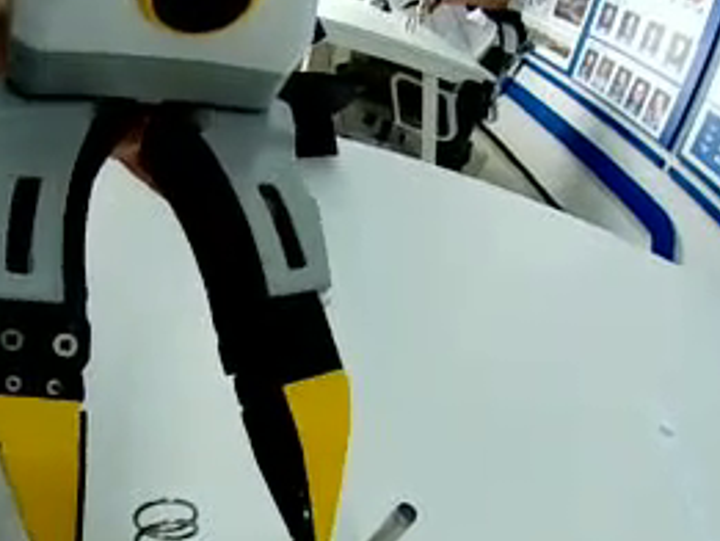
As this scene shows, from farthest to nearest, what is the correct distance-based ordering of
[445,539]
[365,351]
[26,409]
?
1. [365,351]
2. [445,539]
3. [26,409]

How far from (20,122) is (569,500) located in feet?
1.356

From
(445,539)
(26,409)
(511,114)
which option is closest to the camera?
(26,409)

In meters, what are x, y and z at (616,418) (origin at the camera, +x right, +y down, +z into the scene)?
(0.253, 0.124, 0.510)

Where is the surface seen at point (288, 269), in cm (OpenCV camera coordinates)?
(-1.9, 0.0, 15.3)

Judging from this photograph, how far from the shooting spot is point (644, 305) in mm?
786

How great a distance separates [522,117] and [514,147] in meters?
0.235

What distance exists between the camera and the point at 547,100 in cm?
381.1

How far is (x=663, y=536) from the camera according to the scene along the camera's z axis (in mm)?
403

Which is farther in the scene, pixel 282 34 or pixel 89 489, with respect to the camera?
pixel 89 489

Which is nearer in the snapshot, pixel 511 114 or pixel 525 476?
pixel 525 476

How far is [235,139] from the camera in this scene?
0.159 m

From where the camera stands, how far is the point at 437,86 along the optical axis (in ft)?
7.874

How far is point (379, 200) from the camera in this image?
68.1cm

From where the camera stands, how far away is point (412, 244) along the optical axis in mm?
616

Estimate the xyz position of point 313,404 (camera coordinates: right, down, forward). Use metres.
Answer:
(-0.011, 0.034, 0.145)

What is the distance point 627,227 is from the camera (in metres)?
2.940

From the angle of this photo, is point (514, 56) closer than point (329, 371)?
No

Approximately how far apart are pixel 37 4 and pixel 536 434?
43.4 centimetres

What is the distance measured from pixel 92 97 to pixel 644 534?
0.469 metres

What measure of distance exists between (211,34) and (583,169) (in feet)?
11.801

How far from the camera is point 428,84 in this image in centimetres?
220.3

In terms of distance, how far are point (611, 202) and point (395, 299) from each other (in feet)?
9.773
